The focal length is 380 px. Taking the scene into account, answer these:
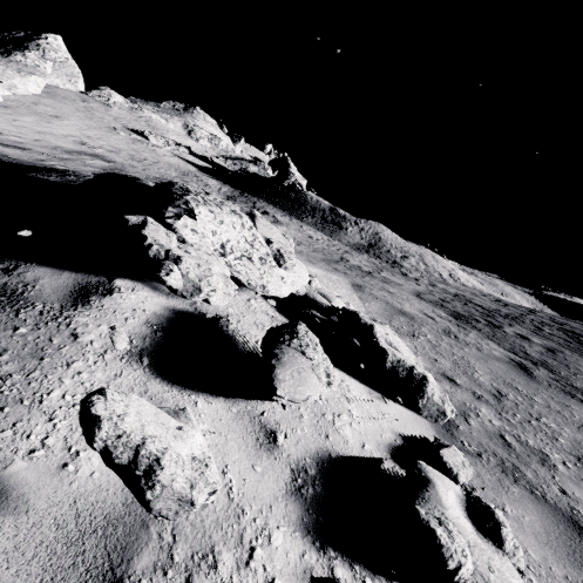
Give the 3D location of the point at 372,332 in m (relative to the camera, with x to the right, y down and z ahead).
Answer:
(1.04, 0.53, 4.90)

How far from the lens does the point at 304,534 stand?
2195 mm

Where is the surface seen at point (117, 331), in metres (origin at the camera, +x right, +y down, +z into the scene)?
(-0.97, 0.22, 2.04)

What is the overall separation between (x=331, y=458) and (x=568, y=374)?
8.08 m

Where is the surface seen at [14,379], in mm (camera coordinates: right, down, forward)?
(-1712, 544, 2231)

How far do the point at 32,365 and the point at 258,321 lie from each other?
2299mm

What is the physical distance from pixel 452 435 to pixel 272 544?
298cm

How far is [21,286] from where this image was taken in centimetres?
311

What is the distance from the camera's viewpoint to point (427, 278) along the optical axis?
80.6 ft

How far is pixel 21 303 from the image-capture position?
291cm

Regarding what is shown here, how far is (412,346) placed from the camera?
22.5 feet

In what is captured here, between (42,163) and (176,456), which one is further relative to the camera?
(42,163)

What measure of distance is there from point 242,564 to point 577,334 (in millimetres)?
16875

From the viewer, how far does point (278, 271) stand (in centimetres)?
448

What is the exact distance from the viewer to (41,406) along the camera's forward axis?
6.96 feet

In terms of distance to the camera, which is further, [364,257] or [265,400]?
[364,257]

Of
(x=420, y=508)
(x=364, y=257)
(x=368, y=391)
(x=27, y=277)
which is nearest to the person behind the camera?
(x=420, y=508)

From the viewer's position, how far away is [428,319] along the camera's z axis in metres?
9.17

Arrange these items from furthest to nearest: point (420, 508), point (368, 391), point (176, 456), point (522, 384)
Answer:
1. point (522, 384)
2. point (368, 391)
3. point (420, 508)
4. point (176, 456)

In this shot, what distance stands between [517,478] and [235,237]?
3.80 meters

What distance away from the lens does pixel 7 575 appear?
142 cm

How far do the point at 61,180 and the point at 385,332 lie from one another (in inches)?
252

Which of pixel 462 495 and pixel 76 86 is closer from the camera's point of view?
pixel 462 495
